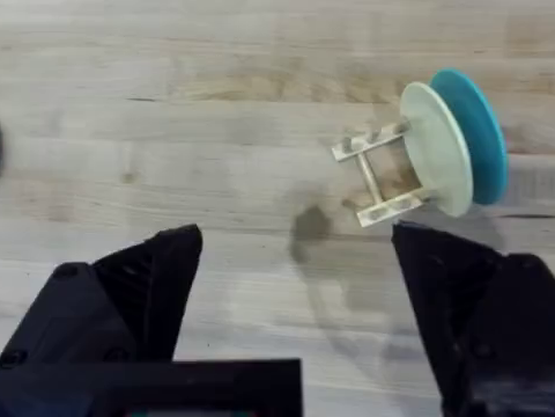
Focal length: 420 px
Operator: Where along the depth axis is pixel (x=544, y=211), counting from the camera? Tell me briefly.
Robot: 384mm from the camera.
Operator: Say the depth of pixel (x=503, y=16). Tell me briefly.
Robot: That's 390mm.
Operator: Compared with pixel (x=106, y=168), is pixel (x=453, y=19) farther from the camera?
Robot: No
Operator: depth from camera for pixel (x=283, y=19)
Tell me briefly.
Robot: Roughly 428mm.
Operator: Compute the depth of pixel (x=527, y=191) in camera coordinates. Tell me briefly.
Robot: I'd estimate 386mm.
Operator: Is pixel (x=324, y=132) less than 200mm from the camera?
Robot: No
